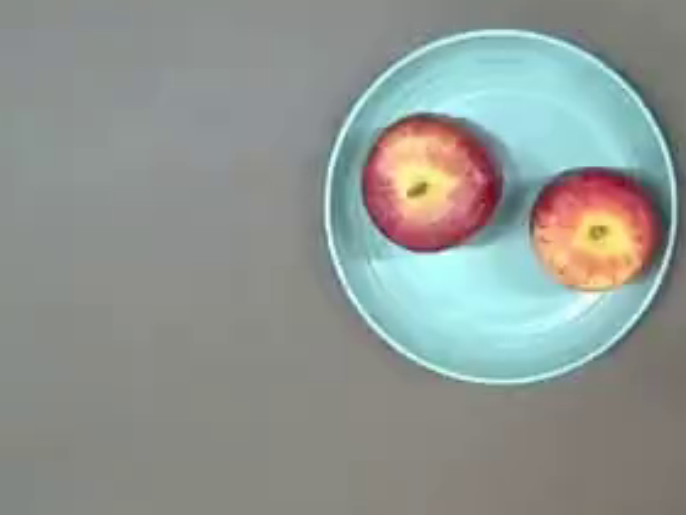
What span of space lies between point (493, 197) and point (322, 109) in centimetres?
12.9

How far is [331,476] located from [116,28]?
0.30 metres

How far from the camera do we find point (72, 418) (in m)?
0.63

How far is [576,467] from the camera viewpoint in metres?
0.56

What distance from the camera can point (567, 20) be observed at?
1.760 ft

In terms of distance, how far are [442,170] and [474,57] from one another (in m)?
0.08

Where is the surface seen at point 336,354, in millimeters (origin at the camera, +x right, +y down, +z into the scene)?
(-2, 60, 589)

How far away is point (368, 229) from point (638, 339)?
17.2 centimetres

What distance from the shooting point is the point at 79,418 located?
0.63 meters

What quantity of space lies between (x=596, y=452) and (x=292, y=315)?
0.20 meters

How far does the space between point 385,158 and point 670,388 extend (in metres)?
0.22

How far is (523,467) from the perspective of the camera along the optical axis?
1.875ft

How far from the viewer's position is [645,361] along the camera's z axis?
0.55 metres

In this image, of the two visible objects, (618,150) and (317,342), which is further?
(317,342)

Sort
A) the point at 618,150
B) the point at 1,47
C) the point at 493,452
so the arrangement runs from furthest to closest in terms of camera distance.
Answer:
1. the point at 1,47
2. the point at 493,452
3. the point at 618,150

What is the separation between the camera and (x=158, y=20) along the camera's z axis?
59.0 centimetres

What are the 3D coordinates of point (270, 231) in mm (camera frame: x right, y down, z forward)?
(-41, -15, 589)

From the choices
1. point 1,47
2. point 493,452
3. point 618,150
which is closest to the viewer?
point 618,150

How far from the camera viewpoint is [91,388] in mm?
627

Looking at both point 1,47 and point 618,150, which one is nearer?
point 618,150

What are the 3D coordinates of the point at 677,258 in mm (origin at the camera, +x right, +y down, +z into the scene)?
(196, 0, 537)

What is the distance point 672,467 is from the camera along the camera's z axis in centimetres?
55.0
